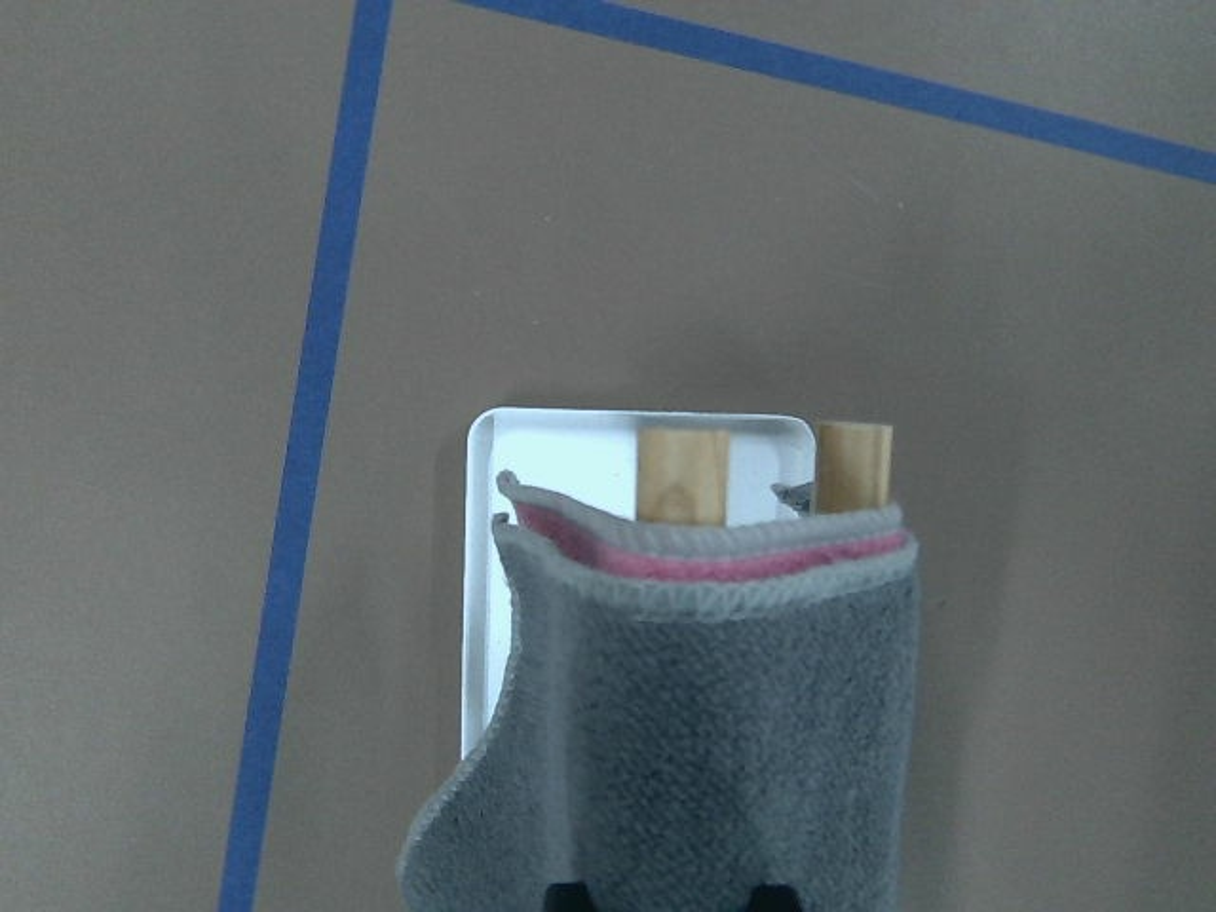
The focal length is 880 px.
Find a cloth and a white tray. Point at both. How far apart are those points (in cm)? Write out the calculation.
Cloth: at (694, 741), depth ≈ 13.7 cm
White tray: at (572, 451), depth ≈ 26.9 cm
Gap across the image ≈ 5.2 cm
Depth gap = 26.9 − 13.7 = 13.2 cm
Distance = √(gap across the image² + depth gap²) = √(5.2² + 13.2²) = 14.2 cm
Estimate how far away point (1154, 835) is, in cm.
30.9
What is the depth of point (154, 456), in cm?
25.4
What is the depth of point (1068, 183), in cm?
28.6
